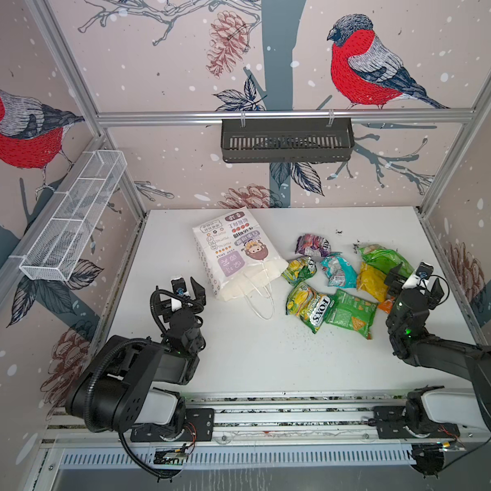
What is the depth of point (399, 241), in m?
1.133
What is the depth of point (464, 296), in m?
1.030
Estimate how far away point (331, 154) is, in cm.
92.5
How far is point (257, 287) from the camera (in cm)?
99.2
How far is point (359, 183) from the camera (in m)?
1.181
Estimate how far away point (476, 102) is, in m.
0.917
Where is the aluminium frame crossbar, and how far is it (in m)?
(328, 118), 0.916 m
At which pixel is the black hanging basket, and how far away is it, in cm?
(240, 142), 95.0 cm
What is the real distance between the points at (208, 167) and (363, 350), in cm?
81.3
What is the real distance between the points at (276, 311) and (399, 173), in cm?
70.5
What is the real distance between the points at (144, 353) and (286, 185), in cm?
85.3
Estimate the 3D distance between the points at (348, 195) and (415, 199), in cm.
27.6
